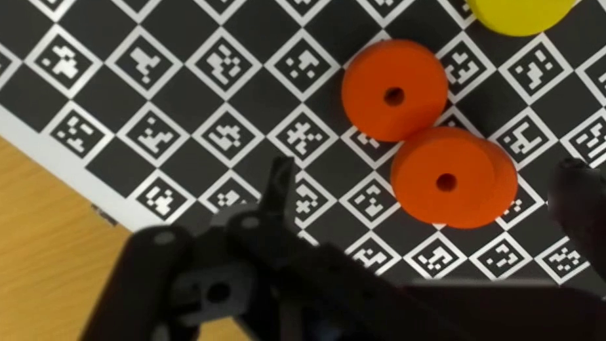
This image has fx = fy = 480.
Prompt: Can you estimate how wide the round orange block at (x=395, y=87) actually is, in centimetres?
Response: 3.7 centimeters.

Prompt: How far off is the round orange block at (x=395, y=87) from whoever took this picture, in centimetres?
Response: 17.4 centimeters.

